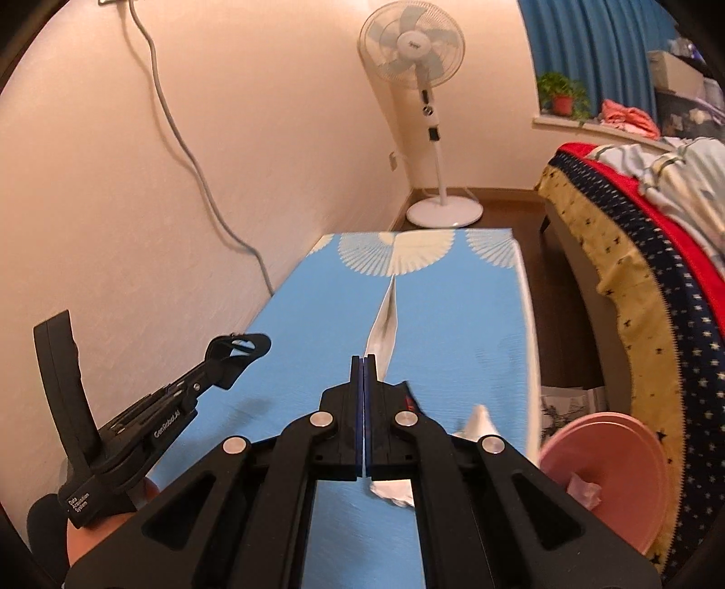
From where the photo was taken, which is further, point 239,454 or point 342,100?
point 342,100

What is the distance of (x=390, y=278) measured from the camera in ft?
1.697

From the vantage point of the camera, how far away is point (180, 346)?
350mm

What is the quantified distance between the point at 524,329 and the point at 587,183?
0.549m

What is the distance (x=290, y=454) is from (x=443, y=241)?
0.551 metres

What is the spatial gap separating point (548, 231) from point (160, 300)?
1432 millimetres

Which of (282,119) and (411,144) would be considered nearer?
(282,119)

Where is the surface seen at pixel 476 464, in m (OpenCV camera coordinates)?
(0.032, 0.046, 0.063)

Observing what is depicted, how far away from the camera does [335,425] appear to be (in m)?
0.077

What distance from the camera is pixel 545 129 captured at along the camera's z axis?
1.028 meters

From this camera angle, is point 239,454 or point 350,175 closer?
point 239,454

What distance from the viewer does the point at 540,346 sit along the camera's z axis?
27.25 inches

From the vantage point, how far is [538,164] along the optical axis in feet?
3.854

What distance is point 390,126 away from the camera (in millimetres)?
1185

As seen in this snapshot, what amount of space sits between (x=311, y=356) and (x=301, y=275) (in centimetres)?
22.5

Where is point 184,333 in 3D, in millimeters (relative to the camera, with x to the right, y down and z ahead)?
(-268, 55, 356)

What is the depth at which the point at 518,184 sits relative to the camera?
51.13 inches

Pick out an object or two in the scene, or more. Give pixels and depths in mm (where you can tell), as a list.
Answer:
- pink bin [607, 452]
- counter [453, 317]: 403 mm
